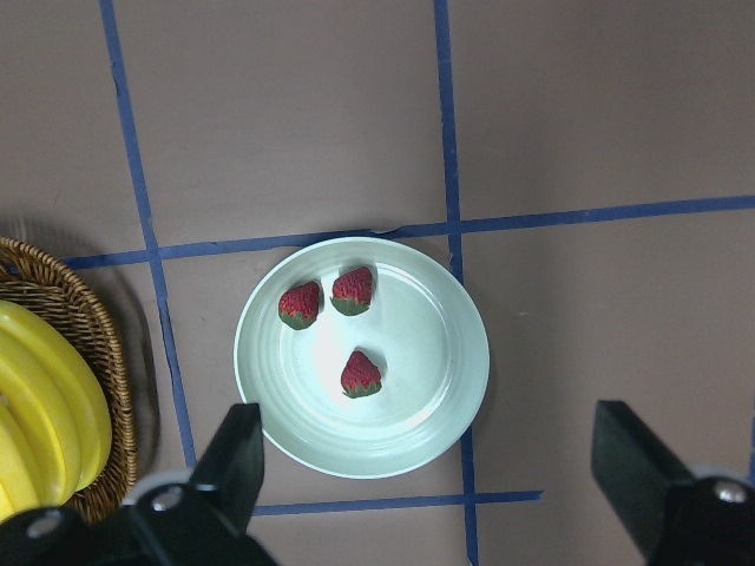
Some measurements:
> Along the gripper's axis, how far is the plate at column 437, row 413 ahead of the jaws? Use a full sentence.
Projected onto the approach axis, the distance from the fingertips to the plate at column 437, row 413 comes to 0.273 m.
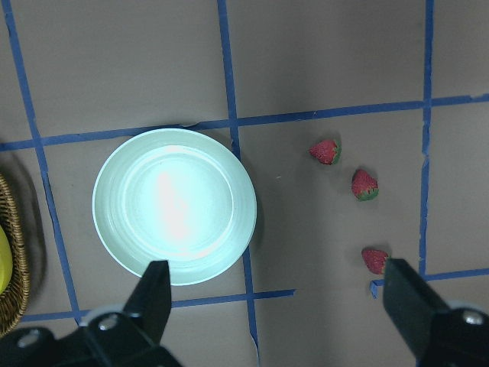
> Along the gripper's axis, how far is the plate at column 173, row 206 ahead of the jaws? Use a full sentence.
Projected onto the approach axis, the distance from the fingertips to the plate at column 173, row 206 comes to 0.287 m.
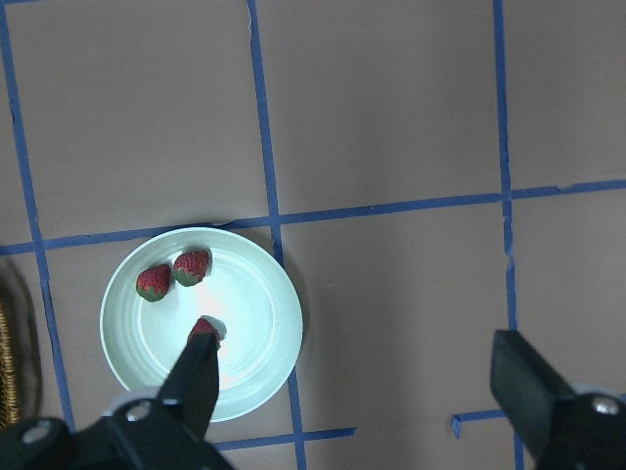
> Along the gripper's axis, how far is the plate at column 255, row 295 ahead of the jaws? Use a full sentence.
Projected onto the approach axis, the distance from the fingertips to the plate at column 255, row 295 comes to 0.296 m.
